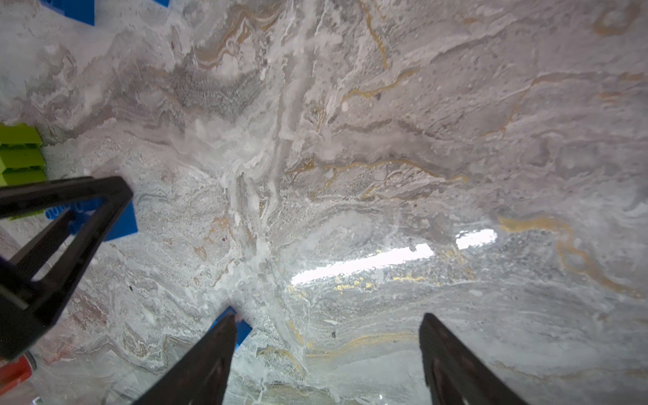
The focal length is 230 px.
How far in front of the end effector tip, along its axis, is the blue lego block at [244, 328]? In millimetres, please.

83 millimetres

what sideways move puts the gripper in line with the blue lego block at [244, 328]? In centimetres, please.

left 8.0 centimetres

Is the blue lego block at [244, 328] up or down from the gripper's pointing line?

down

